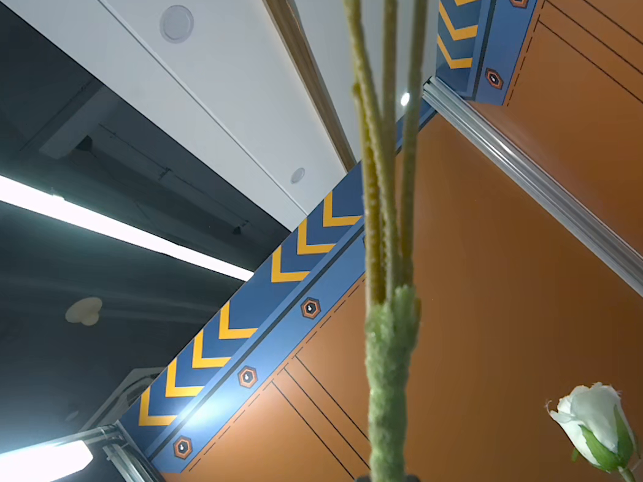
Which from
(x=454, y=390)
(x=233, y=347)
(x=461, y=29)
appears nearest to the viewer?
(x=461, y=29)

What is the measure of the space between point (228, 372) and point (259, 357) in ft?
0.26

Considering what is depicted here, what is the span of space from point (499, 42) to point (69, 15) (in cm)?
149.2

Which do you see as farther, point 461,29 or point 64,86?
point 64,86

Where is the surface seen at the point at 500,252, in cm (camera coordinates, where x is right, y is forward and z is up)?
(39.3, 85.4, -2.3)

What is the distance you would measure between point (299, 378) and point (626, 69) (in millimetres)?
784

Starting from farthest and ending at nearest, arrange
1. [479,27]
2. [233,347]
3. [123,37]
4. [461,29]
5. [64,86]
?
[64,86], [123,37], [233,347], [461,29], [479,27]

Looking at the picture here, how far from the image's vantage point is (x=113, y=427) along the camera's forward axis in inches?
39.65

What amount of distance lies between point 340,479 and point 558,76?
0.82m

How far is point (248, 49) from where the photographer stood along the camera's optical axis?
207.6 centimetres

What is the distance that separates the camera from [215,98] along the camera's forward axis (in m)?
2.16

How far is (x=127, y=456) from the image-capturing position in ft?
3.15

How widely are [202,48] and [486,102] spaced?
1462mm

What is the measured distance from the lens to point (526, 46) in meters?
0.63

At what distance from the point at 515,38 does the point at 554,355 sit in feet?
1.89

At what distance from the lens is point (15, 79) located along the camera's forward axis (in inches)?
98.06

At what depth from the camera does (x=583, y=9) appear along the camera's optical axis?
0.50 meters

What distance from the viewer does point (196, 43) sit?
1.90m

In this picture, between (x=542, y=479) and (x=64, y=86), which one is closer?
(x=542, y=479)

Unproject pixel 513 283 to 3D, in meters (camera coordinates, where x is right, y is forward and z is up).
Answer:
(0.416, 0.834, -0.086)

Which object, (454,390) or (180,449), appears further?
(180,449)

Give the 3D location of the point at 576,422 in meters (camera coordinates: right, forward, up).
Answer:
(0.198, 0.287, -0.132)

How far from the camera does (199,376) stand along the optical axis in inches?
38.54
